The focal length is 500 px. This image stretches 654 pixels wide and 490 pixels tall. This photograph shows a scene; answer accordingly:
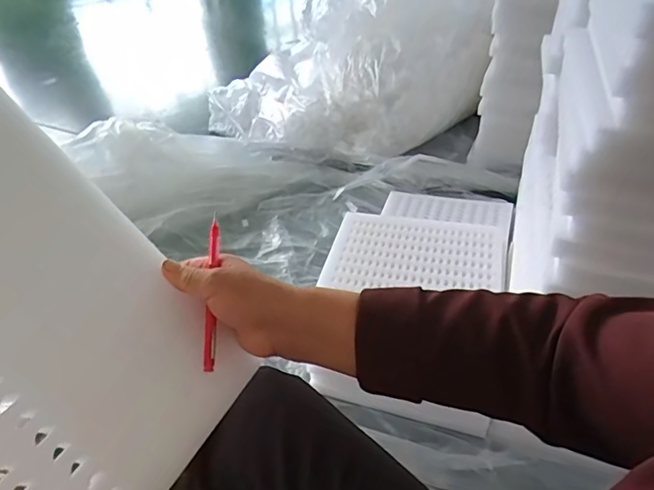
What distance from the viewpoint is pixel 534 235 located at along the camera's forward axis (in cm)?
86.2

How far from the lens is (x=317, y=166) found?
5.437 ft

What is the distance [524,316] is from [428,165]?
3.939 feet

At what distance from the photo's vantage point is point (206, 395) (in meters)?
0.398

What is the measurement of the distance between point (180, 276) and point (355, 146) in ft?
4.336

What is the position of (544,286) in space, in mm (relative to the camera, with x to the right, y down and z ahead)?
(292, 56, 669)

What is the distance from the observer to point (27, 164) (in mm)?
384

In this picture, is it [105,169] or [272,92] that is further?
[272,92]

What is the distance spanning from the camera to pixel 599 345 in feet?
1.035

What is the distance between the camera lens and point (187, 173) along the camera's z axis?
156.1cm

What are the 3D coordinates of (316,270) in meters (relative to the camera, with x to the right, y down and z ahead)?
(-0.027, 0.066, 1.311)

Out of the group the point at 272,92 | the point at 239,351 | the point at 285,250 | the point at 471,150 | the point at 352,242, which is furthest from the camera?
the point at 272,92

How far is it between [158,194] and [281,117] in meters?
0.511

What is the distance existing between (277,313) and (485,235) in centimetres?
73.8

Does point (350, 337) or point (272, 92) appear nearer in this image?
point (350, 337)

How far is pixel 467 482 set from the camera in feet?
2.649

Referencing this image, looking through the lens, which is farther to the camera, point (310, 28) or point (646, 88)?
point (310, 28)

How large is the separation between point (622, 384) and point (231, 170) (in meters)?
1.410

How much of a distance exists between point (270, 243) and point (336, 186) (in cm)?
33.5

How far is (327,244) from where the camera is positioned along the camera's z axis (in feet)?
4.575

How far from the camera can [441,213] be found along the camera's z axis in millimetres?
1485

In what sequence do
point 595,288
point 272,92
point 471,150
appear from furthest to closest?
point 272,92 → point 471,150 → point 595,288

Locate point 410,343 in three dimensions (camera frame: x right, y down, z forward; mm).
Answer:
(62, 73, 373)
